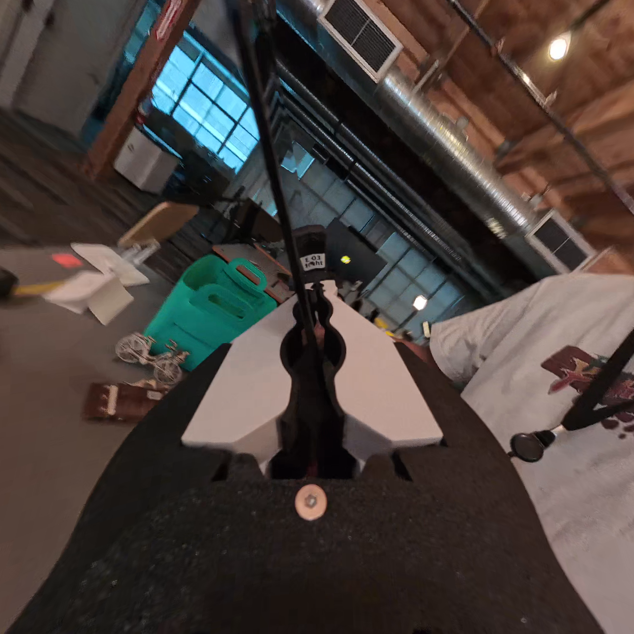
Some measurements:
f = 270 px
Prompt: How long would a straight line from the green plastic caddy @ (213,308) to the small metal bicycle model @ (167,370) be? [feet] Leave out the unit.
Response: 0.7

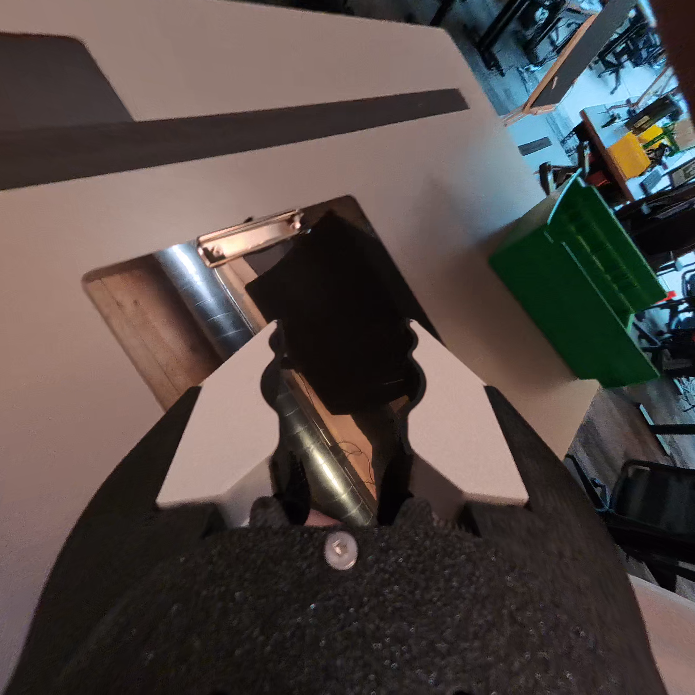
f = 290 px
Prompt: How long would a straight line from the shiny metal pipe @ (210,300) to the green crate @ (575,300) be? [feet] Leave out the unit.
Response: 1.6

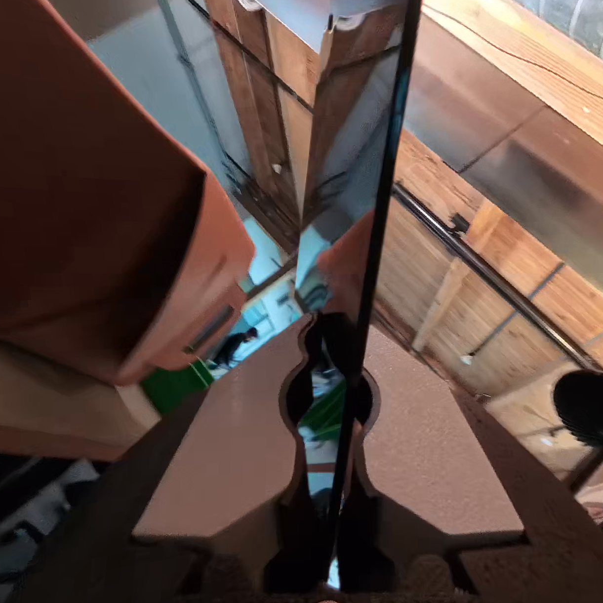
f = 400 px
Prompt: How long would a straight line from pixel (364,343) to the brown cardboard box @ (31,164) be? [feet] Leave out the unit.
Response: 1.7

